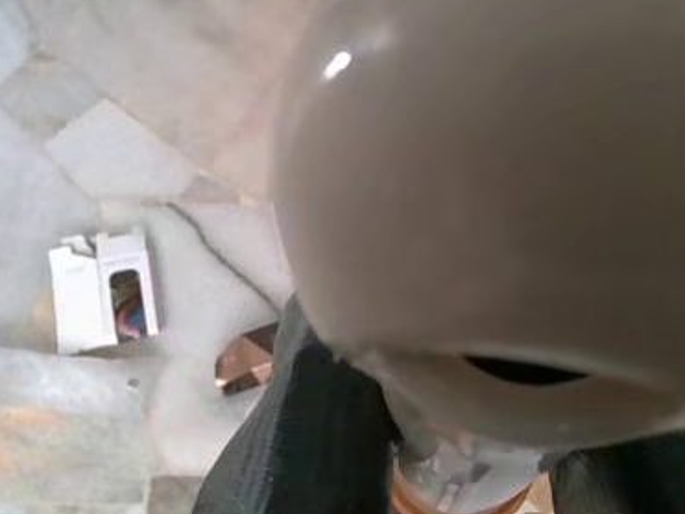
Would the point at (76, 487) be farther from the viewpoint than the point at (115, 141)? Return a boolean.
False
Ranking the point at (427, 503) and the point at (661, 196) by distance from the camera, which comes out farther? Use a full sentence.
Given the point at (427, 503) and the point at (661, 196), the farther one from the lens is the point at (427, 503).
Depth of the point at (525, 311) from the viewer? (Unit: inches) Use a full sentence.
The z-distance from the camera to the point at (525, 311) is 2.6 inches.
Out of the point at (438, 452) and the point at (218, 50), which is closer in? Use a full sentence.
Weighing the point at (438, 452) against the point at (218, 50) for camera distance, the nearer is the point at (438, 452).
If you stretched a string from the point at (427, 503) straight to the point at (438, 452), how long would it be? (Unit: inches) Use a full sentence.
The point at (427, 503) and the point at (438, 452) sit about 0.7 inches from each other.
